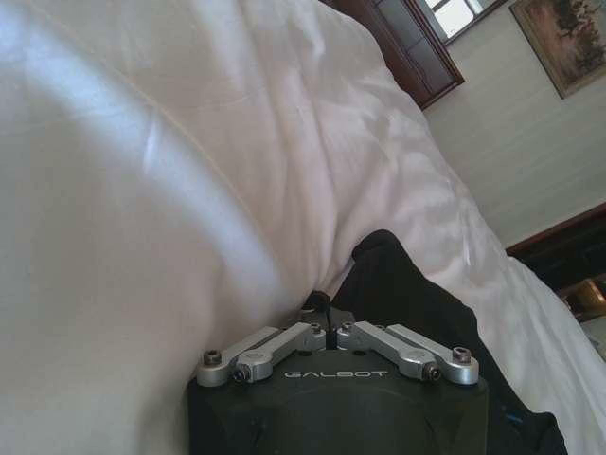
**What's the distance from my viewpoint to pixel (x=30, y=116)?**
Around 0.080 metres.

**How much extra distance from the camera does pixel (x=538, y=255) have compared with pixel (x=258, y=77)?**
Pixel (x=538, y=255) is farther by 3.023 metres.

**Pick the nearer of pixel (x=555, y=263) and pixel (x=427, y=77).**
Pretty sure it's pixel (x=427, y=77).

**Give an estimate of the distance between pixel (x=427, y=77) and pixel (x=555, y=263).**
Around 1.975 metres, point to point.

